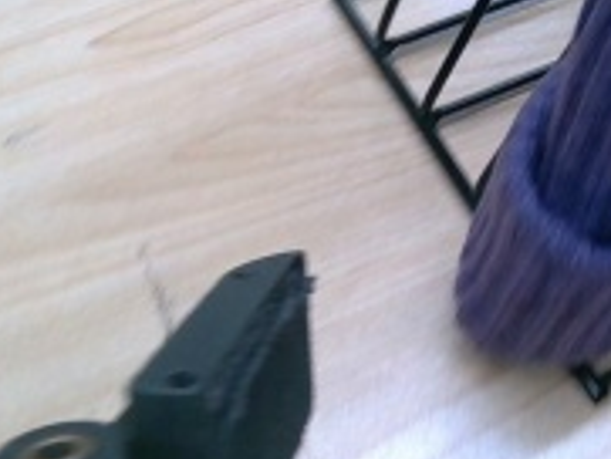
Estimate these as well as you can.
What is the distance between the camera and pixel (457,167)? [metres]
0.209
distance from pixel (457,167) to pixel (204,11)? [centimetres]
10.5
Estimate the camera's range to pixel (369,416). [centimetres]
18.1
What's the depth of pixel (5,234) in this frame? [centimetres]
22.2
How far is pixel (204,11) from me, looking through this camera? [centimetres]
25.7
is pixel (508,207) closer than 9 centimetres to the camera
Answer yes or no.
No
